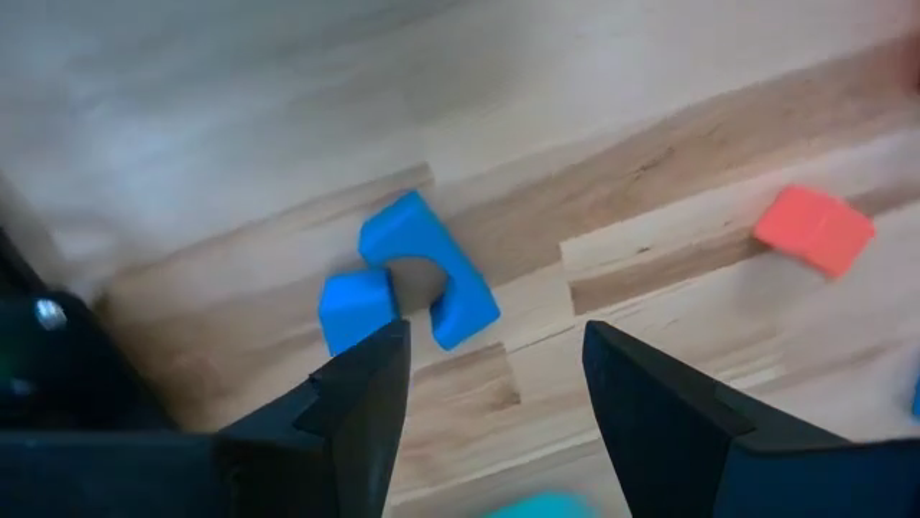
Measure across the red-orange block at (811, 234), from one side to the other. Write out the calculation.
Actual size ≈ 3.1 cm
Opposite edges: (799, 259), (831, 196)
Size in pixels = √((831 - 799)² + (259 - 196)²) = 71 px
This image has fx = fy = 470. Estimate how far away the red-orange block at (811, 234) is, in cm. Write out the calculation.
Depth = focal length × actual size / size in pixels = 470 × 3.1 / 71 = 20.5 cm
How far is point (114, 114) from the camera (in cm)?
17.8
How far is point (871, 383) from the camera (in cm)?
29.4
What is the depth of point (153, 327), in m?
0.214
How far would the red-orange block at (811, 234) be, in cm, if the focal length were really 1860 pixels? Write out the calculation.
Depth = focal length × actual size / size in pixels = 1860 × 3.1 / 71 = 81.2 cm
